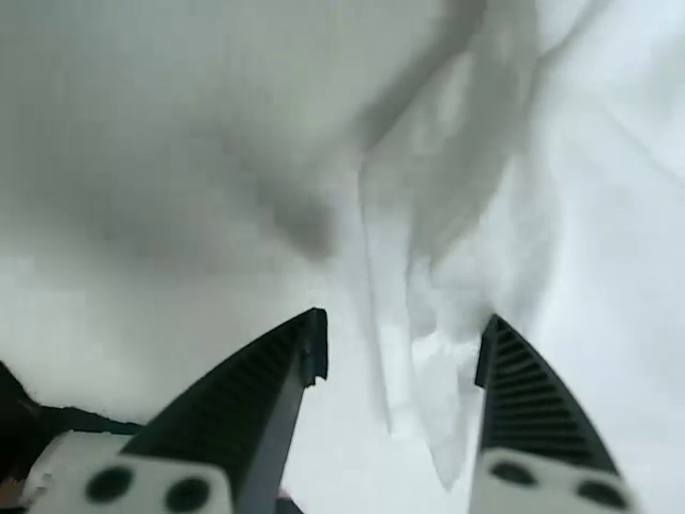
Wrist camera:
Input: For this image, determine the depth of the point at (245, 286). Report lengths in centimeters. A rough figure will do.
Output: 14 cm
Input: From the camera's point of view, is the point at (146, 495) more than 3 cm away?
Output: yes
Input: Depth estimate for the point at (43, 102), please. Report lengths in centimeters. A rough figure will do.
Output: 12 cm
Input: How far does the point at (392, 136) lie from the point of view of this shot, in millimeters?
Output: 115 mm
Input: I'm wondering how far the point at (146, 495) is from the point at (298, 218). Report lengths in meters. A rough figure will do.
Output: 0.07 m
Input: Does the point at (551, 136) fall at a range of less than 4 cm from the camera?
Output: no
